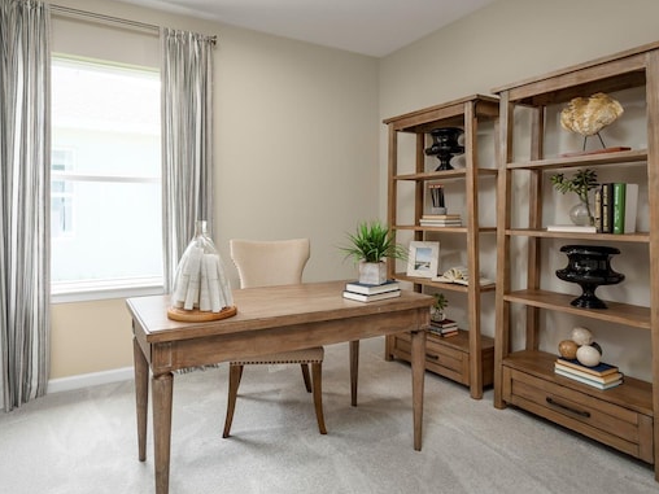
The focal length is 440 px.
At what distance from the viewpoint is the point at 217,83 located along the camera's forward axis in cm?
331

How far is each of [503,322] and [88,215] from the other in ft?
9.29

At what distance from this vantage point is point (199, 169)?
3.17 meters

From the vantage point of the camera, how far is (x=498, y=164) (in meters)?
2.74

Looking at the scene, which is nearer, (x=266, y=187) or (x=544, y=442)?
(x=544, y=442)

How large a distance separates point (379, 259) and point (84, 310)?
209cm

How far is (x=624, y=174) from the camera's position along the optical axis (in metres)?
2.44

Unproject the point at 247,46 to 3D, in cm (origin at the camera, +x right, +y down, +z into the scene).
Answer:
(-65, -159, 343)

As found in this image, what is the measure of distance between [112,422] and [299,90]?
9.21ft

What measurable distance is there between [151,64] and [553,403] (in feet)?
10.8

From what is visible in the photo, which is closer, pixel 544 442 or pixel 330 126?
pixel 544 442

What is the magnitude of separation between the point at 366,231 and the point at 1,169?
2.19 m

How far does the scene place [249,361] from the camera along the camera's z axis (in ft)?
6.65

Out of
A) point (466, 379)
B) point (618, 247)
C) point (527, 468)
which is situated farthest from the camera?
point (466, 379)

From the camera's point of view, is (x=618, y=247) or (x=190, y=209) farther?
(x=190, y=209)

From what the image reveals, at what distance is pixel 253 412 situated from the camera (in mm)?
2576

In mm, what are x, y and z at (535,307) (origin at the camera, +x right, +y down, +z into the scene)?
(1300, 384, 2893)

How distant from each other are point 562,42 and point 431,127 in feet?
3.36

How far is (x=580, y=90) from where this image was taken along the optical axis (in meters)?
2.46

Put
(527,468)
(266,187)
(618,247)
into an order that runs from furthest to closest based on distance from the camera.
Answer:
(266,187), (618,247), (527,468)

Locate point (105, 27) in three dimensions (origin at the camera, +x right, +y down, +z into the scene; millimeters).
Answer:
(-1507, -1476, 2864)

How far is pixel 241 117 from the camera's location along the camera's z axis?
344 cm

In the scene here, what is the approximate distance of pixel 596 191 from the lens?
2393 mm
